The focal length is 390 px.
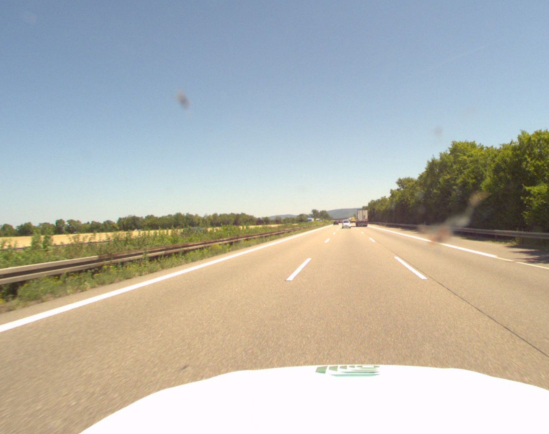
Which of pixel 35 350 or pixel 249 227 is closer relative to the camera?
pixel 35 350

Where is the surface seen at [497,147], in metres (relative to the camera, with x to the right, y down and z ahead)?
(21.26, -6.53, 34.32)

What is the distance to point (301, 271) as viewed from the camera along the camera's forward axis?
11.6 metres

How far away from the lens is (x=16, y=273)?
9.14m

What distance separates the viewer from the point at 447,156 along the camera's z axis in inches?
1595

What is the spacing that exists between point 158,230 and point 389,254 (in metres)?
10.3

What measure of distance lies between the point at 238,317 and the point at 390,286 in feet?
12.8

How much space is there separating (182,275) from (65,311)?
176 inches

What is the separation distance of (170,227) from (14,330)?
500 inches

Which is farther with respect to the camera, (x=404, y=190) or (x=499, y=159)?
(x=404, y=190)

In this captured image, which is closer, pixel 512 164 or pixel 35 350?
pixel 35 350

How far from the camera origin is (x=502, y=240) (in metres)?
23.5

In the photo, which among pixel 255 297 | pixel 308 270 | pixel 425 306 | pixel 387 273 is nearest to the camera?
pixel 425 306

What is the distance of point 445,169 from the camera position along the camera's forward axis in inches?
1850

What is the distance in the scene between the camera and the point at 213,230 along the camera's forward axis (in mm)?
25243

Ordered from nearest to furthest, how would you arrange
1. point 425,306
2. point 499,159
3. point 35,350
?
point 35,350
point 425,306
point 499,159

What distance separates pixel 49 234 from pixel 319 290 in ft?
25.6

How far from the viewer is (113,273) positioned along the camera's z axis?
1197cm

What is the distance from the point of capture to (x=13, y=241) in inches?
419

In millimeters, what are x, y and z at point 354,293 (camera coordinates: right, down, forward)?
(1696, 1560, 7924)

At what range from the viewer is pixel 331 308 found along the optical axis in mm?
6668

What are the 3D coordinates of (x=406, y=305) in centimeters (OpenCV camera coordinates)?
(233, 153, 660)

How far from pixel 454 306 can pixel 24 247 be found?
33.6 feet
